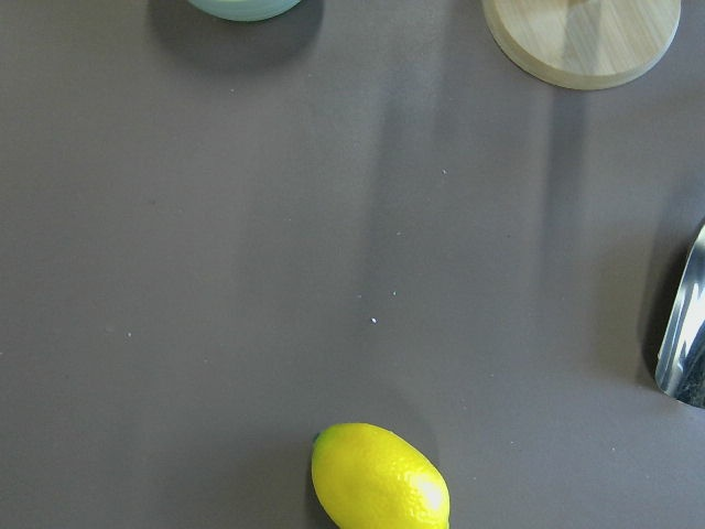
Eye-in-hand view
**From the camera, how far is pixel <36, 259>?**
357 mm.

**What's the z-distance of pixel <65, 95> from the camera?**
379 mm.

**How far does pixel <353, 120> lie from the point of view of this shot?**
377 mm.

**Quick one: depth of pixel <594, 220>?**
362 mm.

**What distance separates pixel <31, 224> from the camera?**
361 mm.

